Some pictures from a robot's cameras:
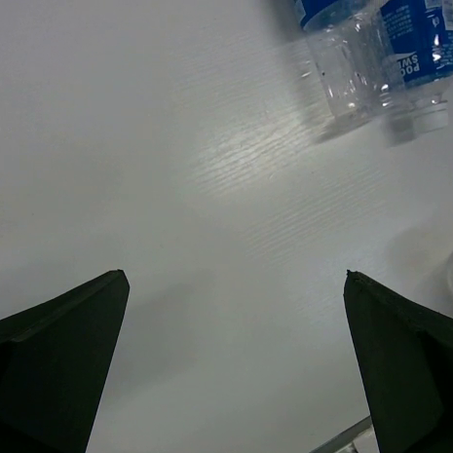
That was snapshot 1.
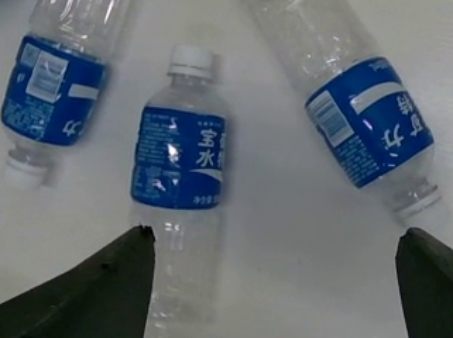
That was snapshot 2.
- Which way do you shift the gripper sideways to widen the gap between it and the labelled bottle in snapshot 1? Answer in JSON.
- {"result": "left"}
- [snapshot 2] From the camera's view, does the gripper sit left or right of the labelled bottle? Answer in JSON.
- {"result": "left"}
